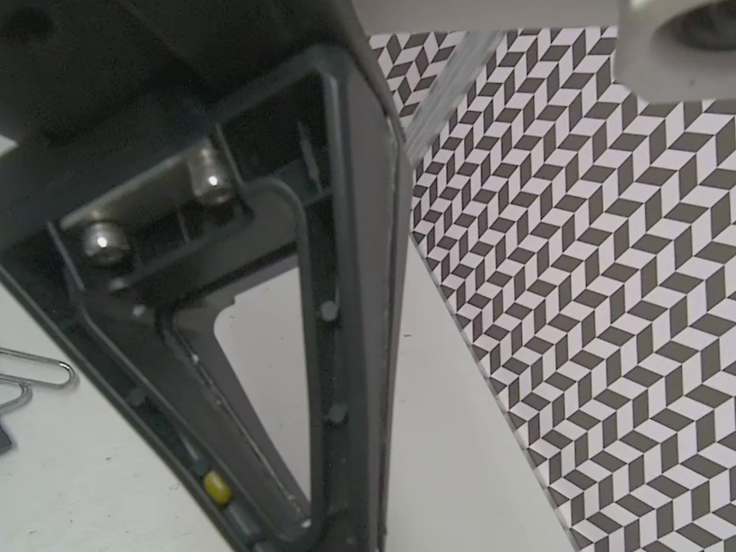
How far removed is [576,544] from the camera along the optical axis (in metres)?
0.624

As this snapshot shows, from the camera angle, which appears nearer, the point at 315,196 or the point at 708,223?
the point at 315,196

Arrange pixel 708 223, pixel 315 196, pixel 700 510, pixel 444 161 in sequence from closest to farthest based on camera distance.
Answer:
pixel 315 196, pixel 700 510, pixel 708 223, pixel 444 161

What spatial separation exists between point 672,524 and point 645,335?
0.182m

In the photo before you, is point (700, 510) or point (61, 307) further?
point (700, 510)

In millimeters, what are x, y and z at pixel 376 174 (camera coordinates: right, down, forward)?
(2, -14, 94)

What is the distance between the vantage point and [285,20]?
0.080 meters

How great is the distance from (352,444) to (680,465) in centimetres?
59.1

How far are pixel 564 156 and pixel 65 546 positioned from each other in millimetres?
638

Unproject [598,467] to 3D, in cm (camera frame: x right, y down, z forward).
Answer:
(25.5, 20.2, 62.3)

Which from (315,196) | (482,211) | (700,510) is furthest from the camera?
(482,211)

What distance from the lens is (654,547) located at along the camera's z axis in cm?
56.5

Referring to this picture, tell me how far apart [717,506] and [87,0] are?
2.081 ft

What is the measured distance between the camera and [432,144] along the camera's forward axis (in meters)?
0.885

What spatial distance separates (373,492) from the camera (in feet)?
0.299

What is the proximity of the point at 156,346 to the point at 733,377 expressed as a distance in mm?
591

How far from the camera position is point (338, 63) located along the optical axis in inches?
3.33

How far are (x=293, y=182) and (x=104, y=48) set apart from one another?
0.029m

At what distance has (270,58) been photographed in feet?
0.275

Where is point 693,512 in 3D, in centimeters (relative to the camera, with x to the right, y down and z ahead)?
(31.9, 22.0, 54.8)

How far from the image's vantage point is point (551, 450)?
0.668m

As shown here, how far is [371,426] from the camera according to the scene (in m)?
0.090

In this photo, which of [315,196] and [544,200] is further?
[544,200]
